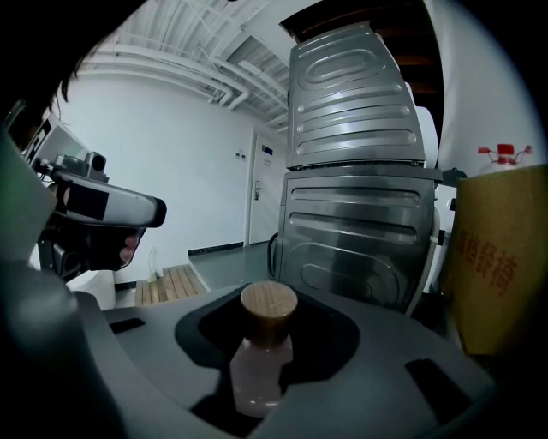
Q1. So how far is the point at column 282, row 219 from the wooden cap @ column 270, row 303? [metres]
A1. 0.45

